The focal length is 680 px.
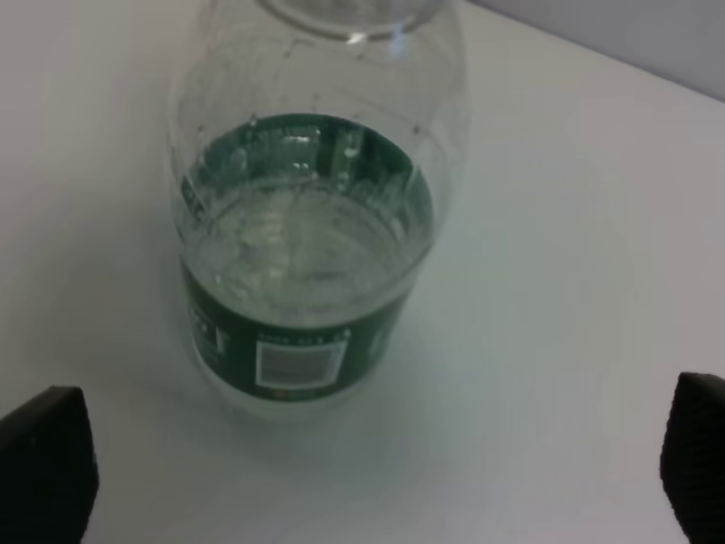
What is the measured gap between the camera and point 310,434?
0.199 m

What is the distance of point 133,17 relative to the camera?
272 mm

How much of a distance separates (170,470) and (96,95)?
141 millimetres

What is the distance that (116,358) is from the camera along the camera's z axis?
0.201m

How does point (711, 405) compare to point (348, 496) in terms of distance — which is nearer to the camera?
point (711, 405)

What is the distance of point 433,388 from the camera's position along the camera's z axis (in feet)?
0.697

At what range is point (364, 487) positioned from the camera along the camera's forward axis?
0.194 metres

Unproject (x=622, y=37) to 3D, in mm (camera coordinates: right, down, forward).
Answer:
(114, -104, 300)

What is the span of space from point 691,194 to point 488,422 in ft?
0.440

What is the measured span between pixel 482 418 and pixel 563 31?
190 millimetres

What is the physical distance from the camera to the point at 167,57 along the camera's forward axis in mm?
265

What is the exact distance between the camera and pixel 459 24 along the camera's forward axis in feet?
0.990

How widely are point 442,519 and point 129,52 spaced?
202 mm

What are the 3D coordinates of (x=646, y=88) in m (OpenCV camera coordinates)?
(0.124, -0.081, 0.299)

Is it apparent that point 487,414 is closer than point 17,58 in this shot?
Yes

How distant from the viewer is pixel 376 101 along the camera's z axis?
0.888ft

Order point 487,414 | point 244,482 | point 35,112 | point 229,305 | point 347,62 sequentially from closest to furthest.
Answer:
point 229,305 < point 244,482 < point 487,414 < point 35,112 < point 347,62

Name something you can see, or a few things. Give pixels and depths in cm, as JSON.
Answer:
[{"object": "beverage", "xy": [300, 255], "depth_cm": 20.7}]
